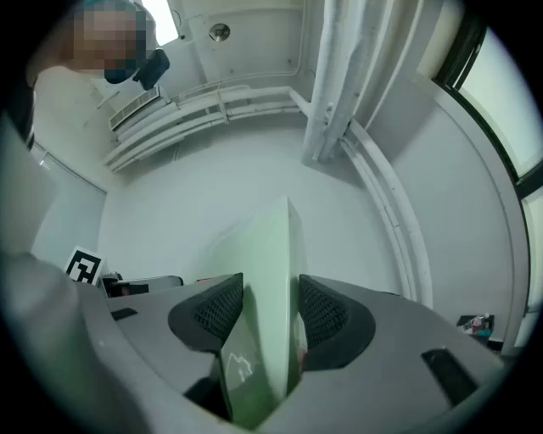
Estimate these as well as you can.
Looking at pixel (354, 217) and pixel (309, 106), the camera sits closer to pixel (309, 106).
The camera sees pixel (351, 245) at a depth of 0.99m.
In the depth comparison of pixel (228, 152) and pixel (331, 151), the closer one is pixel (331, 151).
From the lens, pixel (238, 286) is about 0.09m away.
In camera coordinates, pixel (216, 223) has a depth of 1.10m.
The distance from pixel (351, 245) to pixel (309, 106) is 1.24m.
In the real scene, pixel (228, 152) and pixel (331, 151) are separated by 1.14m, point to point.
